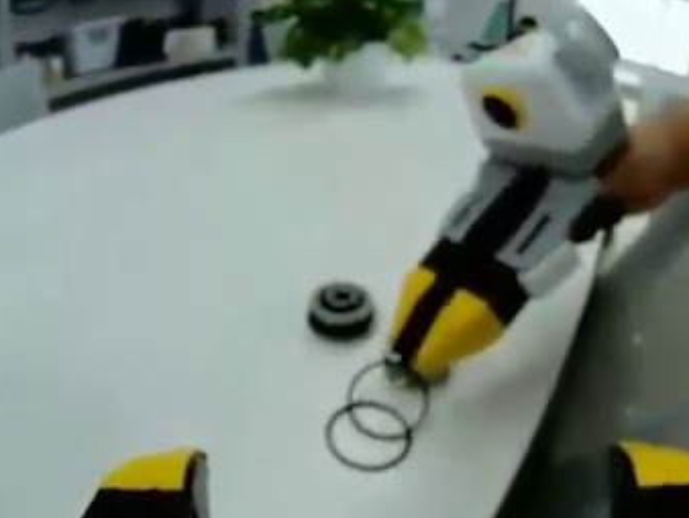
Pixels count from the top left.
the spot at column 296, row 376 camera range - 9.9 in
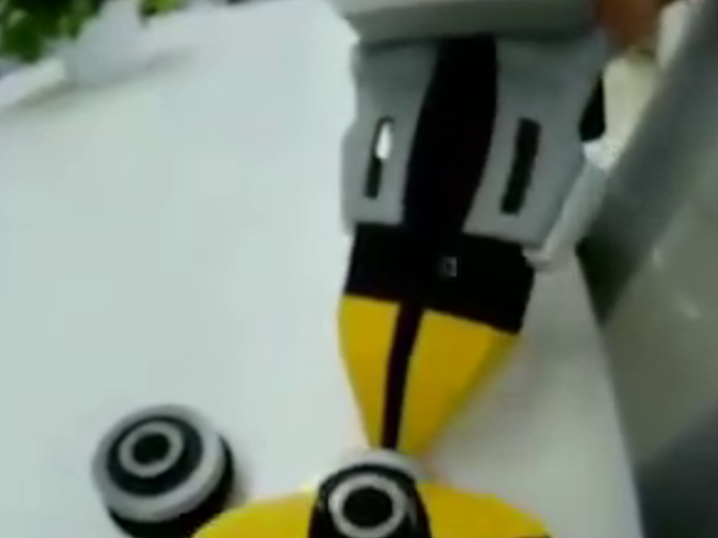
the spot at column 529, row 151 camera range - 5.2 in
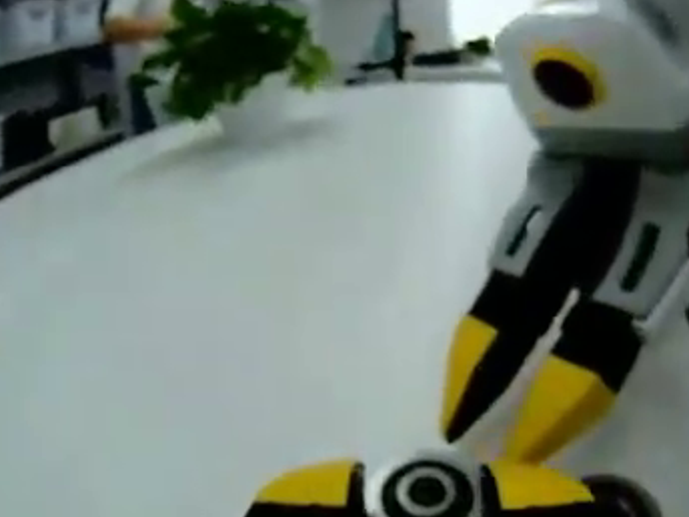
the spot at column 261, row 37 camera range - 25.5 in
